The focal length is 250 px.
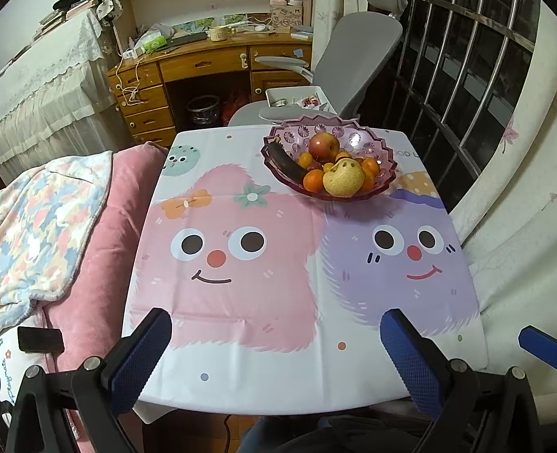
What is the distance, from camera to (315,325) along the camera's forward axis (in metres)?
0.360

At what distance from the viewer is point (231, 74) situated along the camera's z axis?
57.41 inches

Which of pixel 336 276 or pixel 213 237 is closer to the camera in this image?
pixel 336 276

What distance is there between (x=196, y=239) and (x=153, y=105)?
1.244m

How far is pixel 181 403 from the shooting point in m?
0.286

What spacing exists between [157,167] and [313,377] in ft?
2.778

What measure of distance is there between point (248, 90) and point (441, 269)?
155.4 cm

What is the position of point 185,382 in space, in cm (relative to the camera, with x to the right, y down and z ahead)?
(-14.2, 23.5, 30.6)

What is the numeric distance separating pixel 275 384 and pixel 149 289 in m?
0.267

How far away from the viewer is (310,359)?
33.0cm

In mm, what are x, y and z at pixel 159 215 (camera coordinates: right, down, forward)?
(-249, -26, 480)

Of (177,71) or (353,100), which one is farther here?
(177,71)

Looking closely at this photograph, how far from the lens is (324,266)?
41.5cm

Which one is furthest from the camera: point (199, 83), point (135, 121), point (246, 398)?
point (199, 83)

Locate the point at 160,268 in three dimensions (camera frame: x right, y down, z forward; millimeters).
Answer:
(-214, 74, 413)

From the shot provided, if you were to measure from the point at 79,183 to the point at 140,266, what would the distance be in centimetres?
62.5

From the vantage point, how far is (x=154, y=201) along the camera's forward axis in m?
0.501

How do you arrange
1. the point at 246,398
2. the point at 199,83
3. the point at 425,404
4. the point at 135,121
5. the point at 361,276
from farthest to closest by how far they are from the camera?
the point at 199,83 → the point at 135,121 → the point at 361,276 → the point at 246,398 → the point at 425,404

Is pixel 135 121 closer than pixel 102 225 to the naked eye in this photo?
No

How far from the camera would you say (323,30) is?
849 mm

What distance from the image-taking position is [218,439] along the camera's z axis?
0.734 metres

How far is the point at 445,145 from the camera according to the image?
604 millimetres

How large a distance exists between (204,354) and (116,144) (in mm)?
1558
